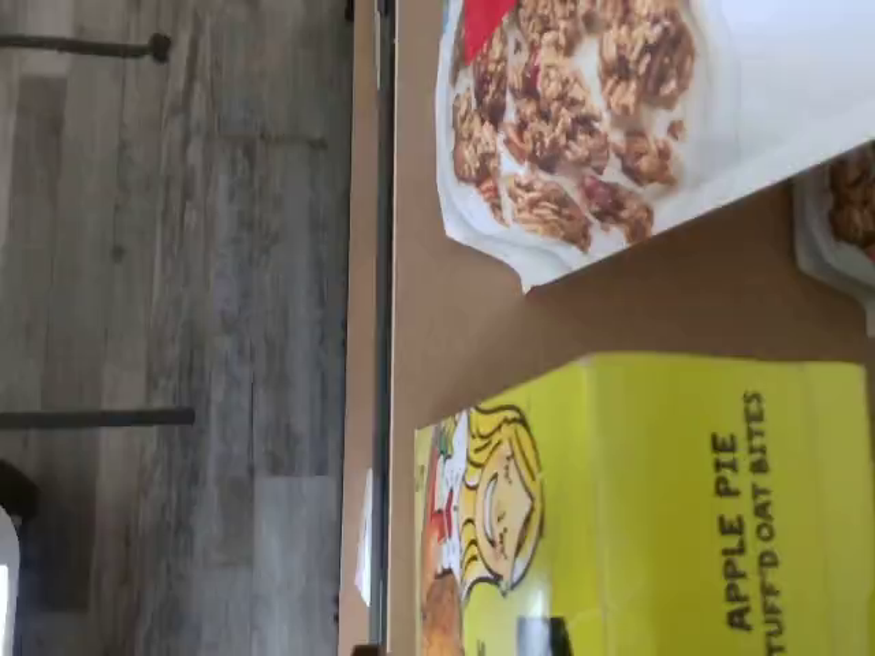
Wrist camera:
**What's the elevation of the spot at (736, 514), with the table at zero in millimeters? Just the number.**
154

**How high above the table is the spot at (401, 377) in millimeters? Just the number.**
0

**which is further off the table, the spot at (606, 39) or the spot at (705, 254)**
spot at (606, 39)

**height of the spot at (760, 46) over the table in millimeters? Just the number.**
146

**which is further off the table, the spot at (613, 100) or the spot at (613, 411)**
spot at (613, 411)

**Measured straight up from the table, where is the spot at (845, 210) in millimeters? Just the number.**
30

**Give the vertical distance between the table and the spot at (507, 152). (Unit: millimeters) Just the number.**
61

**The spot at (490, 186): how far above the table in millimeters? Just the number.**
43

